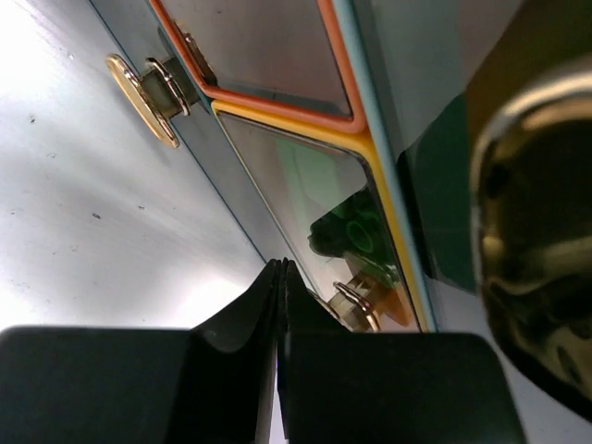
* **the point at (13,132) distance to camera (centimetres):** 15.3
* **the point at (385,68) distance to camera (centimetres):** 4.9
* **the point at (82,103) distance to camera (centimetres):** 16.4
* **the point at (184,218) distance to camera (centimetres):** 21.3
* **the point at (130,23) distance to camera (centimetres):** 13.2
